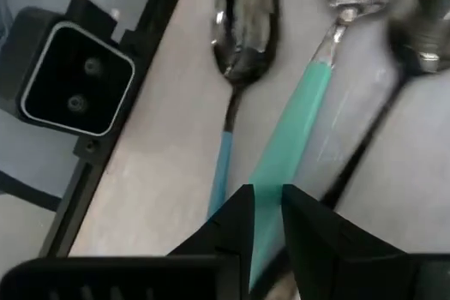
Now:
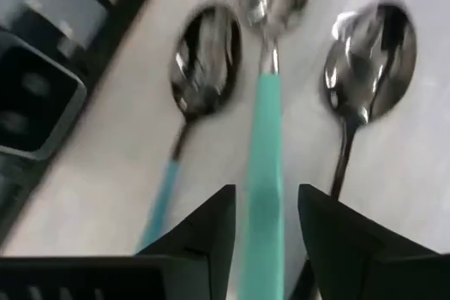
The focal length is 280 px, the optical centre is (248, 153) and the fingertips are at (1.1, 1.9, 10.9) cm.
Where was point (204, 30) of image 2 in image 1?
out of view
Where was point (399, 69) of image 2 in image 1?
out of view
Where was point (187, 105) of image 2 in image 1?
[231, 71]
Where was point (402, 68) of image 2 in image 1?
out of view
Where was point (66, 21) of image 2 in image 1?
[117, 8]
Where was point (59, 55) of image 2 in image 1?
[113, 42]
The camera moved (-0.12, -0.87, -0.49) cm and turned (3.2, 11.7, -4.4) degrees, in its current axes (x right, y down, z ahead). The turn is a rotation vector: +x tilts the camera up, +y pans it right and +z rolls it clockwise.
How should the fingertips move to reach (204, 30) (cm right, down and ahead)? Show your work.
Match in image 1: out of view, so can't triangulate
Depth ≈ 12.0 cm
Right of the camera = (x - centre x) * depth / focal length = (204 - 248) * 12.0 / 280 = -1.9 cm
Down from the camera = (y - centre y) * depth / focal length = (30 - 153) * 12.0 / 280 = -5.3 cm
From the fingertips = (right, down, depth) - fingertips = (-1.9, -5.3, 12.0) - (1.1, 1.9, 10.9) = (-3.0, -7.2, 1.1) cm
Would closing now pinch that exact spot? no
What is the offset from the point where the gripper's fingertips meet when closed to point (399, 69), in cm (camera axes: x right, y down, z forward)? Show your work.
Match in image 1: out of view, so can't triangulate
Depth ≈ 11.7 cm
Right of the camera = (x - centre x) * depth / focal length = (399 - 248) * 11.7 / 280 = 6.3 cm
Down from the camera = (y - centre y) * depth / focal length = (69 - 153) * 11.7 / 280 = -3.5 cm
From the fingertips = (right, down, depth) - fingertips = (6.3, -3.5, 11.7) - (1.1, 1.9, 10.9) = (5.2, -5.4, 0.8) cm
Would closing now pinch that exact spot? no
